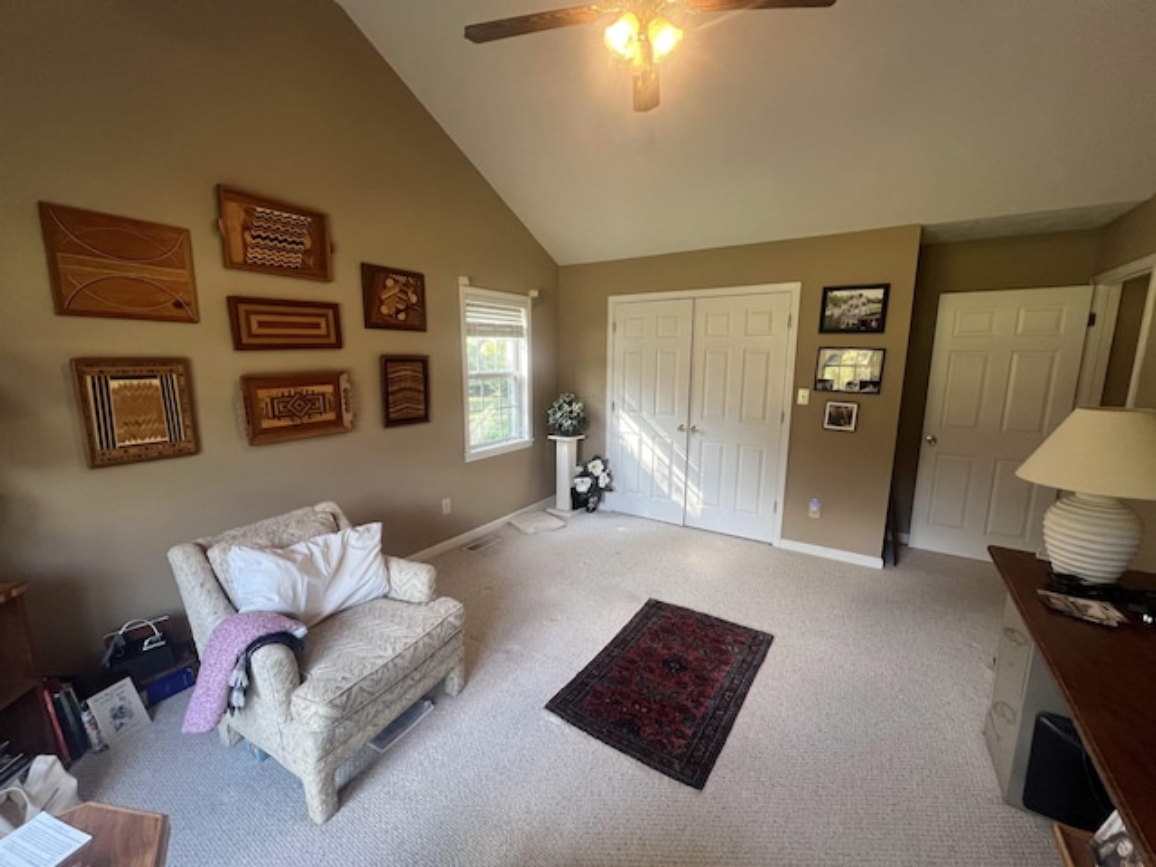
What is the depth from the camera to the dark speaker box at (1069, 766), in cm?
145.0
